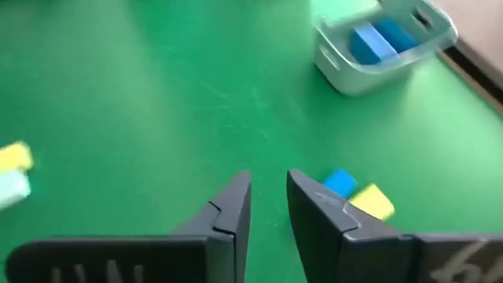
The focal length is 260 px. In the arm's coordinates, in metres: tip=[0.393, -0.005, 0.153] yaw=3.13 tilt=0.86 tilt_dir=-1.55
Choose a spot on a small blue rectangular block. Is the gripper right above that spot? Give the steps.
Small blue rectangular block: at (339, 181)
Where the gripper would land: (266, 236)
Offset right in the image ≈ 0.075 m
Offset up in the image ≈ 0.051 m
Image right, in the arm's axes = (cos(yaw), sin(yaw)) = (cos(3.13), sin(3.13)) = (-1.000, 0.012)
Image up, in the arm's axes = (-sin(yaw), cos(yaw)) = (-0.012, -1.000)
Move = offset right × image right + offset up × image up = 0.075 × (-1.000, 0.012) + 0.051 × (-0.012, -1.000) = (-0.076, -0.050) m
Target = tip + move = (0.393, -0.005) + (-0.076, -0.050) = (0.317, -0.055) m
Length of the move = √((-0.076)² + (-0.050)²) = 0.091 m
Lined up (within 0.02 m)? 0.091 ≥ 0.02, so no
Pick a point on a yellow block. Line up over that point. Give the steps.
Yellow block: at (371, 200)
Where the gripper would land: (266, 236)
Offset right in the image ≈ 0.105 m
Offset up in the image ≈ 0.032 m
Image right, in the arm's axes = (cos(yaw), sin(yaw)) = (cos(3.13), sin(3.13)) = (-1.000, 0.012)
Image up, in the arm's axes = (-sin(yaw), cos(yaw)) = (-0.012, -1.000)
Move = offset right × image right + offset up × image up = 0.105 × (-1.000, 0.012) + 0.032 × (-0.012, -1.000) = (-0.105, -0.031) m
Target = tip + move = (0.393, -0.005) + (-0.105, -0.031) = (0.288, -0.036) m
Length of the move = √((-0.105)² + (-0.031)²) = 0.109 m
Lined up before moving (within 0.02 m)? 0.109 ≥ 0.02, so no
